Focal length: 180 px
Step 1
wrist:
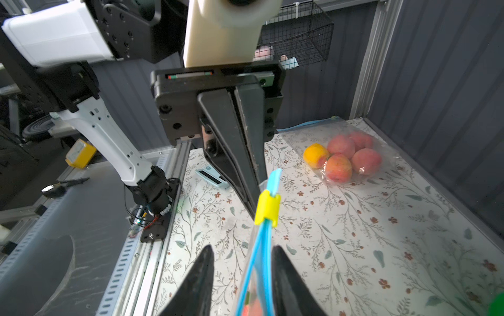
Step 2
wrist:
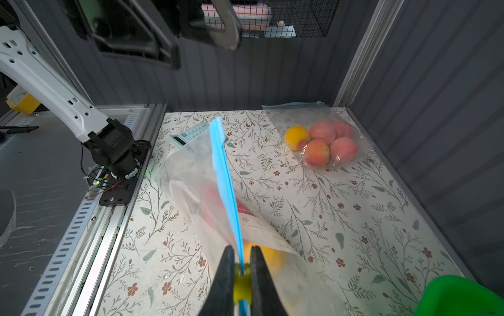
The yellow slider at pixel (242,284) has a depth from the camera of eight centimetres.
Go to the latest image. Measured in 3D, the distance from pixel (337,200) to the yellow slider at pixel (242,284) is forty-four centimetres.
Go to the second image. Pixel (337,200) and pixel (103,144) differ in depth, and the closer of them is pixel (103,144).
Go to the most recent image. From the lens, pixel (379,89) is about fifty-seven centimetres away.
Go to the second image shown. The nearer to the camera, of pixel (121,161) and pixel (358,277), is pixel (358,277).
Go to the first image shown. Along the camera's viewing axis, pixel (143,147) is eighty centimetres out.
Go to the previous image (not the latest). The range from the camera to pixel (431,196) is forty-three centimetres.
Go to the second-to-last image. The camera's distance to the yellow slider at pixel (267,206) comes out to nine centimetres.
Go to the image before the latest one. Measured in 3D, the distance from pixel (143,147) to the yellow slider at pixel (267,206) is eighty-five centimetres.
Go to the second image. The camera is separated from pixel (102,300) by thirty-three centimetres.
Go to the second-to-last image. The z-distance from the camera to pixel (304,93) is sixty-nine centimetres.
